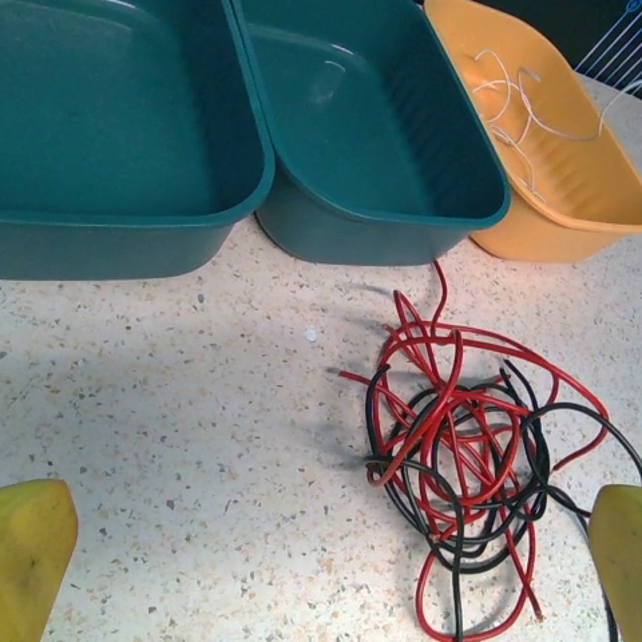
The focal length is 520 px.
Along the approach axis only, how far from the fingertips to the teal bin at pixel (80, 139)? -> 23.1 centimeters
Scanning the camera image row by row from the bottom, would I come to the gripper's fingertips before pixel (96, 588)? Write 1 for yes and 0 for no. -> 0
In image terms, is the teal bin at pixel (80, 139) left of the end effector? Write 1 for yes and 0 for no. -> 1
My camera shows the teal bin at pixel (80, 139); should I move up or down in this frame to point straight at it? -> up
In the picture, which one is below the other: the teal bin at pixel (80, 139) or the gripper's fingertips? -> the gripper's fingertips
